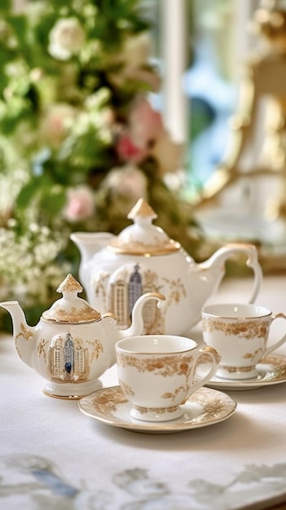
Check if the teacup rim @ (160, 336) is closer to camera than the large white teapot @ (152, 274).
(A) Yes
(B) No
A
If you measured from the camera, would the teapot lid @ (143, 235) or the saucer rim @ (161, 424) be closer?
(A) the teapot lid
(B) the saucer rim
B
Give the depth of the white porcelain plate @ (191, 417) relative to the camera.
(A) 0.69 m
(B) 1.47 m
B
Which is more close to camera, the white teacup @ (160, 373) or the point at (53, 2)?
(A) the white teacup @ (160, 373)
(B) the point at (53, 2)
A
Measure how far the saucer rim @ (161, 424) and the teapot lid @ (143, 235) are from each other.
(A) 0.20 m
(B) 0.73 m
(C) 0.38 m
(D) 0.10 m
C
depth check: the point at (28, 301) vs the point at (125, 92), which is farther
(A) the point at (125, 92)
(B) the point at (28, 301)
A
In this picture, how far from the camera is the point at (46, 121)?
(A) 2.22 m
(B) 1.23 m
A
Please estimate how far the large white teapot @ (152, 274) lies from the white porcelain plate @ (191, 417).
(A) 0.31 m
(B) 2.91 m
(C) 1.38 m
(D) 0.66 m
A
